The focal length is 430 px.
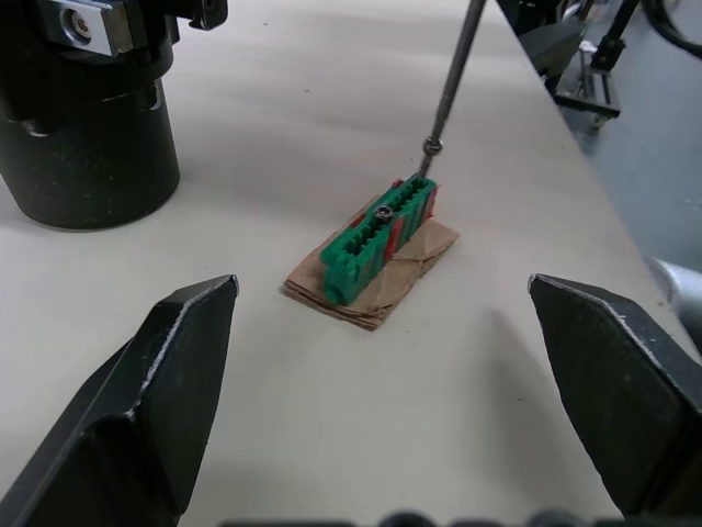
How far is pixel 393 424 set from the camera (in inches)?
3.34

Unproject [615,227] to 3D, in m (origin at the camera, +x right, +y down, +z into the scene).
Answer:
(0.084, -0.010, 0.136)

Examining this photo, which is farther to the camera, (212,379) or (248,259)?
(248,259)

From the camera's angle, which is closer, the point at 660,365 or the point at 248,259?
the point at 660,365

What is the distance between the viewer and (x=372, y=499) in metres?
0.07

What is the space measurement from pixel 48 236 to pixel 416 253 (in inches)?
3.89

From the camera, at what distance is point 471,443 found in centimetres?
8.3

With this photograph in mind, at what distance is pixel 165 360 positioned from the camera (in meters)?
0.07

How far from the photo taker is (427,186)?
124 millimetres

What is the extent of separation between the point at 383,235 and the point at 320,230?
2.4 centimetres

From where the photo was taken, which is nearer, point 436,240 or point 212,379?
point 212,379

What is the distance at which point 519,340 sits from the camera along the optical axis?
102mm

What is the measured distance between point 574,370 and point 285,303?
0.209ft

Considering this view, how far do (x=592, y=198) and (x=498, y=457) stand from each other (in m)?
0.10

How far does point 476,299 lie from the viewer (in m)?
0.11

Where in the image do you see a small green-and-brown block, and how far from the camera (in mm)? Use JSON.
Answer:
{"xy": [378, 242], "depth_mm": 107}

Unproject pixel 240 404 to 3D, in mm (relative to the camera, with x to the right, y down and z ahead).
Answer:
(-21, 28, 84)

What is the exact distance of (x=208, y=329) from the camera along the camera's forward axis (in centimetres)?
8.3
